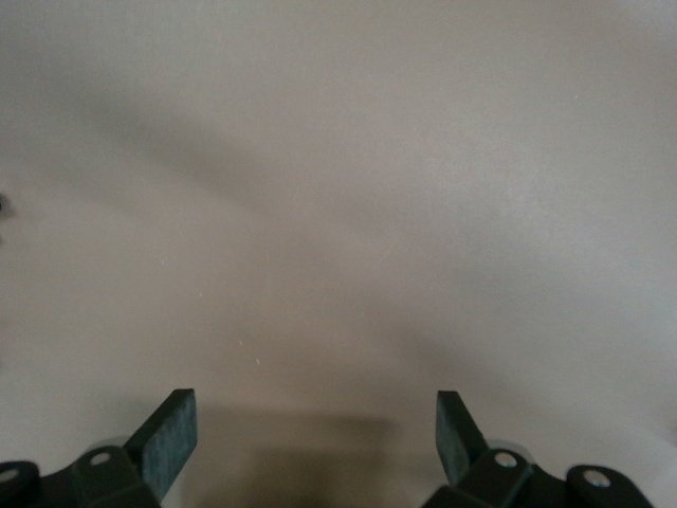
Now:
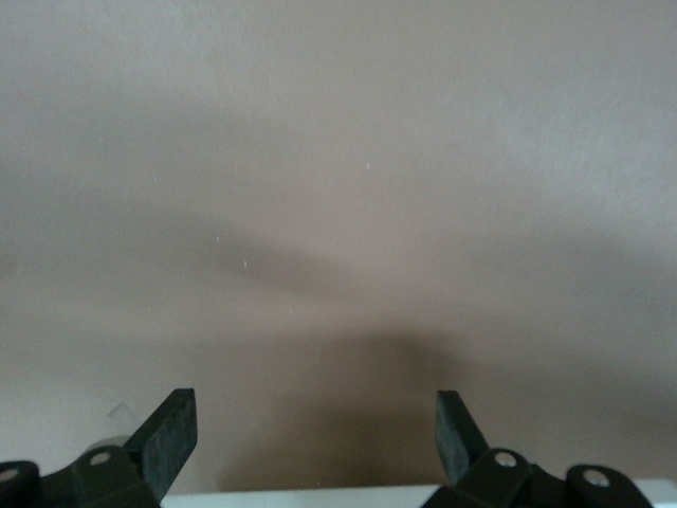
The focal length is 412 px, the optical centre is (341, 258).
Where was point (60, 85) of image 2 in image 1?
[138, 220]
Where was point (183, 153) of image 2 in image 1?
[227, 284]
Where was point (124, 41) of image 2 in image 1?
[199, 202]
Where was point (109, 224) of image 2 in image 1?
[153, 322]
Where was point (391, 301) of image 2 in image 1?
[356, 398]
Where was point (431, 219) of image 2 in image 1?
[394, 352]
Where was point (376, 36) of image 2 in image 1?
[386, 238]
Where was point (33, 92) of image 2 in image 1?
[113, 221]
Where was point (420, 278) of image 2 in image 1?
[378, 387]
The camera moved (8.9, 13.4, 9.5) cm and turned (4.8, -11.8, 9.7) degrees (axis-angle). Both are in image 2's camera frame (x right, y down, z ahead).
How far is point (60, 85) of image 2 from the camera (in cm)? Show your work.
Same point in image 1: (138, 220)
Lens distortion: small
Without the rotation = (138, 220) rotated by (-4.8, 11.8, -9.7) degrees = (234, 281)
Disparity in y = 281 - 85 = 196 px
Pixels from centre = 281 - 258 = 23 px
Depth = (focal length * move down - pixels from centre * move ahead) / disparity = (412 * 13.4 - 23 * 9.5) / 196 = (5520.8 - 218.5) / 196 = 5302.3 / 196 = 27.1 cm
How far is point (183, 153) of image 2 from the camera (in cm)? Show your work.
Same point in image 1: (227, 284)
Lens distortion: small
Without the rotation = (227, 284) rotated by (-4.8, 11.8, -9.7) degrees = (322, 329)
Disparity in y = 329 - 153 = 176 px
Pixels from centre = 329 - 258 = 71 px
Depth = (focal length * move down - pixels from centre * move ahead) / disparity = (412 * 13.4 - 71 * 9.5) / 176 = (5520.8 - 674.5) / 176 = 4846.3 / 176 = 27.5 cm
